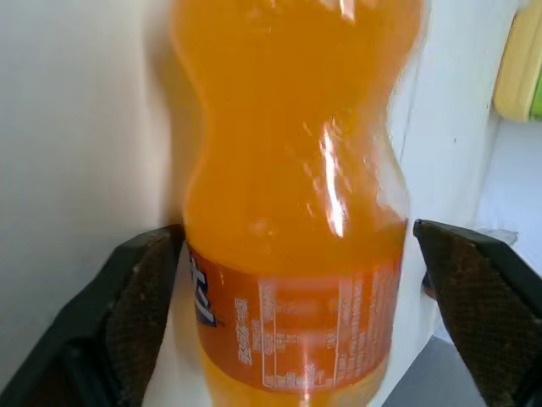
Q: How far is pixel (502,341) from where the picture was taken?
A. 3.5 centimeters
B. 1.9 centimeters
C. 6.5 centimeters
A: C
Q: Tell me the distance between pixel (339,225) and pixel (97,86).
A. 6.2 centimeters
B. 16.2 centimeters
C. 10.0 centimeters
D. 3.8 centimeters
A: A
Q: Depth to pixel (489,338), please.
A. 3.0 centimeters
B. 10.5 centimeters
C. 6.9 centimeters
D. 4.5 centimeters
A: C
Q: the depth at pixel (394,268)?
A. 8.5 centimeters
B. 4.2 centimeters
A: A
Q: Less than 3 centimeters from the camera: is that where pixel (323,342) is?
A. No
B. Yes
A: A
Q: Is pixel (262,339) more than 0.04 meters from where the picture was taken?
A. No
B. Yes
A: B
